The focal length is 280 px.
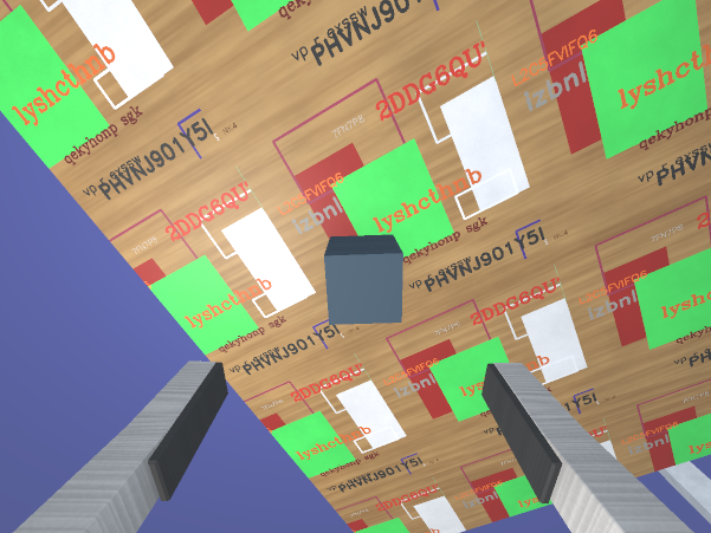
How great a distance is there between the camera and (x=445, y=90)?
202 millimetres

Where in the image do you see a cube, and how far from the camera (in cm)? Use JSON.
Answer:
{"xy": [363, 279], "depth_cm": 19.5}

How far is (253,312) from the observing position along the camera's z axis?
10.33 inches

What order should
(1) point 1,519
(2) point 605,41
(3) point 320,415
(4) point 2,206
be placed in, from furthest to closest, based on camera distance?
1. (1) point 1,519
2. (4) point 2,206
3. (3) point 320,415
4. (2) point 605,41

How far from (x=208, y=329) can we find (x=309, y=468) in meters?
0.205

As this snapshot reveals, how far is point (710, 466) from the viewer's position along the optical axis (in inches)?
52.81

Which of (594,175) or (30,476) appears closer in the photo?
(594,175)

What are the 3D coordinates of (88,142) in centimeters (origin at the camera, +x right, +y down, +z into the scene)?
(-20.3, -9.4, 21.2)

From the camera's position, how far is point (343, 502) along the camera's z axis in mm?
353

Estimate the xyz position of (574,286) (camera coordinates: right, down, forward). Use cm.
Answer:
(19.5, 1.8, 25.5)

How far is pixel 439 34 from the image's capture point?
0.626ft

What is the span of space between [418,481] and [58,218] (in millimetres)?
1286

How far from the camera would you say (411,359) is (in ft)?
0.922

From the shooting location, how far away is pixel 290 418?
306mm

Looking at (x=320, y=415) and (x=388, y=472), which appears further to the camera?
(x=388, y=472)

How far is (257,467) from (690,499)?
5.652 ft

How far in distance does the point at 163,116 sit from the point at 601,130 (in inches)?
12.79

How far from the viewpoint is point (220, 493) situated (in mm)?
1394
